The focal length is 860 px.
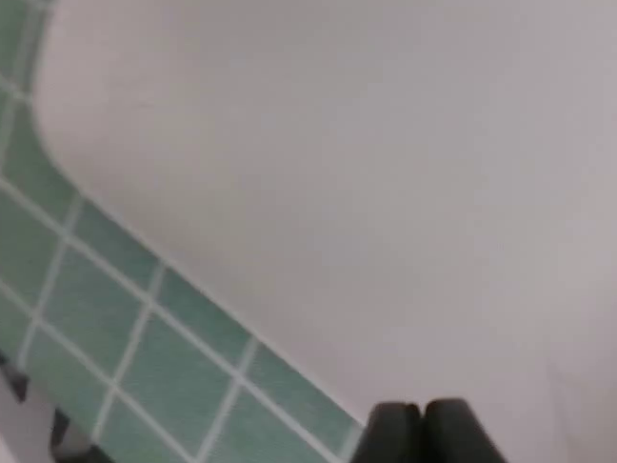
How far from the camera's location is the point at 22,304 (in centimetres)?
38.2

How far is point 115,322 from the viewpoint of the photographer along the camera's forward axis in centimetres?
35.0

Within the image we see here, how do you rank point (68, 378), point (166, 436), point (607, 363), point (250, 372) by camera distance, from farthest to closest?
point (68, 378) → point (166, 436) → point (250, 372) → point (607, 363)

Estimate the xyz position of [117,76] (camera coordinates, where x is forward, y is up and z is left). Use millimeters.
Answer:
(327, 57, 70)

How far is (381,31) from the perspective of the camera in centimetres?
26.4

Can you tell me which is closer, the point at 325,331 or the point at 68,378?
the point at 325,331

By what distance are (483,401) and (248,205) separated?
10.5 cm

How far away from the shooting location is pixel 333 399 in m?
0.29

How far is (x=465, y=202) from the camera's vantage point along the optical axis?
25.1 centimetres

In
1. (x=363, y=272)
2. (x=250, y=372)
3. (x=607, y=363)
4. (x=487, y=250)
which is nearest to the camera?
(x=607, y=363)

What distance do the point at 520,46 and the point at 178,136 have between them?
0.13 meters

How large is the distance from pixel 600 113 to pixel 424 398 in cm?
10.0

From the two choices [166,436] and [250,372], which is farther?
[166,436]

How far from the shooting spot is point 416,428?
104mm

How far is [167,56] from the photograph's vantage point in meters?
0.32

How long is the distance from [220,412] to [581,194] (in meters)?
0.16

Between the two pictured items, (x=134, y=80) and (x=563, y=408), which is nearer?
(x=563, y=408)

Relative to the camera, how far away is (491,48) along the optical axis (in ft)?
0.80

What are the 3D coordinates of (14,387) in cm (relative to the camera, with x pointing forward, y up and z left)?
(39.6, -6.9, 12.9)

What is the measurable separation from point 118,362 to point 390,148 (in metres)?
0.15

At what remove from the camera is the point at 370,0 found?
0.27m

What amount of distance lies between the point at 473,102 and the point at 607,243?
0.06 m

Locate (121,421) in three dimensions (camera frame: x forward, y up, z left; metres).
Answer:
(0.350, -0.075, 0.074)
